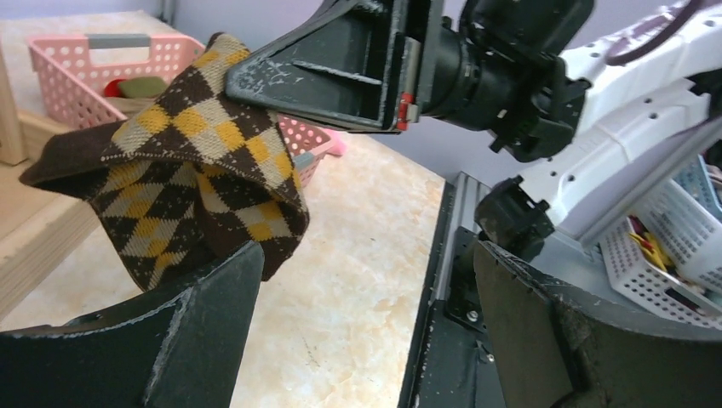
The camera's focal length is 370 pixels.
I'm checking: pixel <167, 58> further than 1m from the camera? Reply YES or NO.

NO

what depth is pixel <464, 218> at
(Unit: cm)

About 64.8cm

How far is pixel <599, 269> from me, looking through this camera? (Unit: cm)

About 72.7cm

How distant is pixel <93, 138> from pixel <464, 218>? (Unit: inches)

About 22.8in

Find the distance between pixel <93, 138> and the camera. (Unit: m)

About 0.143m

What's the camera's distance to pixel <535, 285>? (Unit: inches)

About 3.9in

